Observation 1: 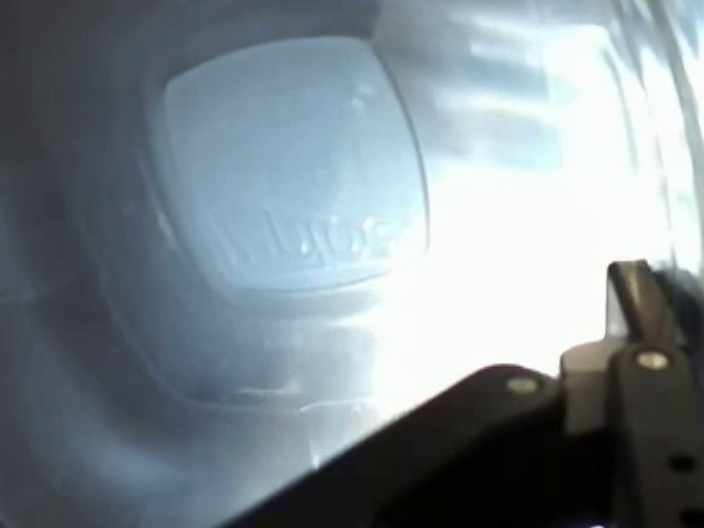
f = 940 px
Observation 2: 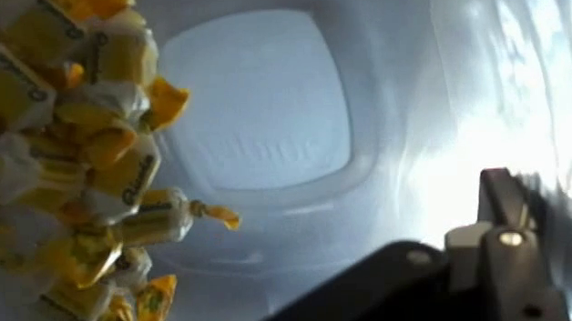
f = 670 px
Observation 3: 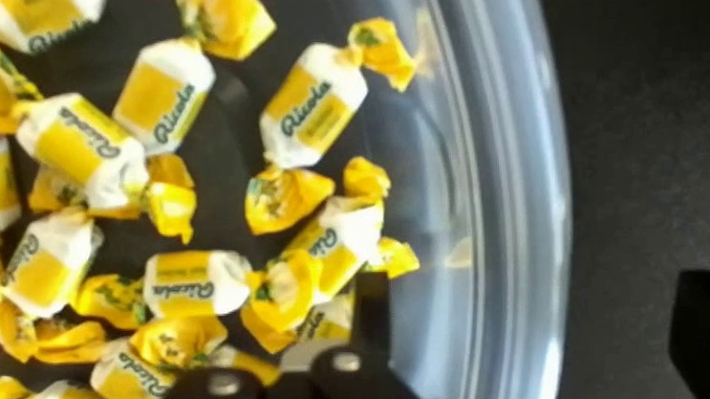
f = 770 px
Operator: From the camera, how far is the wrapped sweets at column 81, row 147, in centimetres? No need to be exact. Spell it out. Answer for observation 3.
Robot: sixteen centimetres
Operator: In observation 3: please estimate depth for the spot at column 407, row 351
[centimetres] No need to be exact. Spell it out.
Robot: nineteen centimetres
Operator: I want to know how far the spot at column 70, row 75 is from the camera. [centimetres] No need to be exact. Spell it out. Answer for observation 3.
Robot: eighteen centimetres
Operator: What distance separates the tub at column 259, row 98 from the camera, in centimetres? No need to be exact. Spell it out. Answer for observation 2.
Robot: twenty-four centimetres
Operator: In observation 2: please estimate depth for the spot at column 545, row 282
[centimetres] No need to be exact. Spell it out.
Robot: ten centimetres
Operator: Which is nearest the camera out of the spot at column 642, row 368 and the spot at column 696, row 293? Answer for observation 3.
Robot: the spot at column 696, row 293
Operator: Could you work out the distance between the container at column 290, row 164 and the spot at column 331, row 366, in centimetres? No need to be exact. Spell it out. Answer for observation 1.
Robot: five centimetres
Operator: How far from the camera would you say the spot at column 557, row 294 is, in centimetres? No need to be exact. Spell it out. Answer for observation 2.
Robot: ten centimetres
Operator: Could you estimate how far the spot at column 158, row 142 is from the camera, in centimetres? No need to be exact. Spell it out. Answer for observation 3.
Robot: seventeen centimetres
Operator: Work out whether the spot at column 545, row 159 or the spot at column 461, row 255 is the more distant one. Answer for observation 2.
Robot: the spot at column 545, row 159
